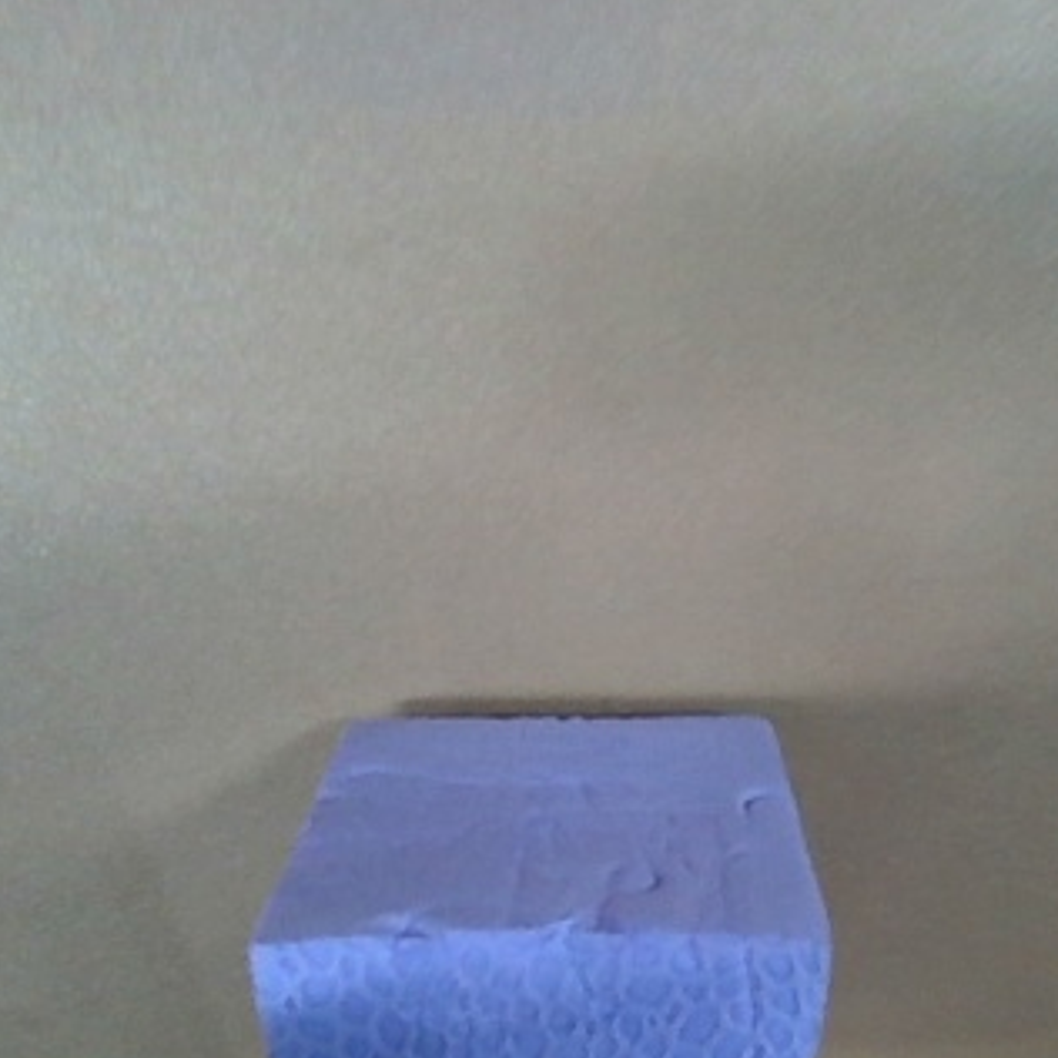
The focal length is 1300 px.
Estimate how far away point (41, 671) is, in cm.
19.0
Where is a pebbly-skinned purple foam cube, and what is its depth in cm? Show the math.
Location: (540, 942)
Edge pixels: (272, 1051), (815, 1051)
Size in pixels = 815 - 272 = 543 px
Actual size ≈ 5.5 cm
Distance from the camera = focal length × actual size / size in pixels = 1300 × 5.5 / 543 = 13.2 cm
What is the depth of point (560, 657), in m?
0.190
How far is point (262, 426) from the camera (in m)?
0.179
